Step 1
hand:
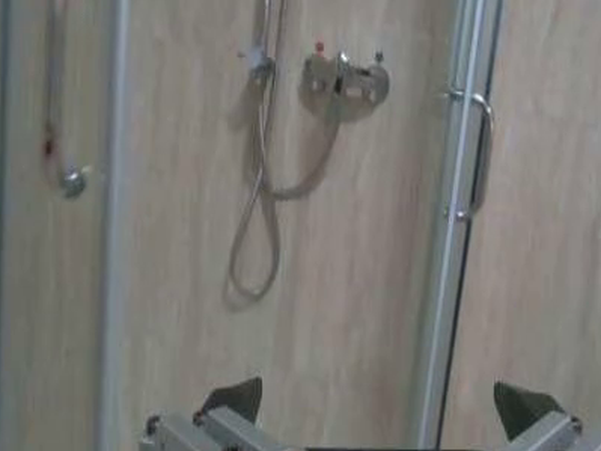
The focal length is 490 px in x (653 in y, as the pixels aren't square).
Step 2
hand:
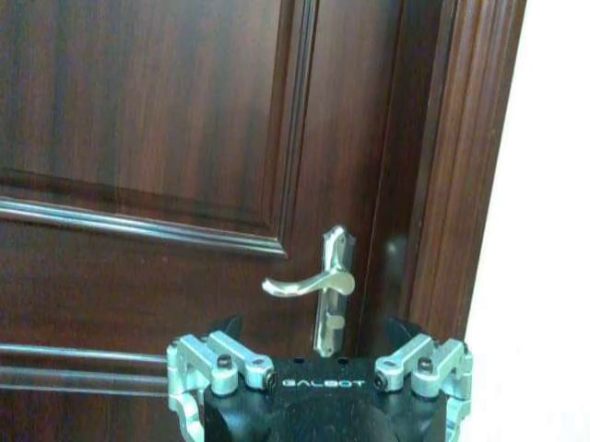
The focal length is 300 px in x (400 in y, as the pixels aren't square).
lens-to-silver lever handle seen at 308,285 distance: 0.372 metres
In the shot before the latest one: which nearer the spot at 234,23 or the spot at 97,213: the spot at 97,213
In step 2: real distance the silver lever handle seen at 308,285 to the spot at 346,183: 0.119 metres
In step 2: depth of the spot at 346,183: 0.410 metres
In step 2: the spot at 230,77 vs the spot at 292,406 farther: the spot at 230,77
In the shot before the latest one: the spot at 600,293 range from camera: 1.095 metres
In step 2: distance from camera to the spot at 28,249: 0.363 metres
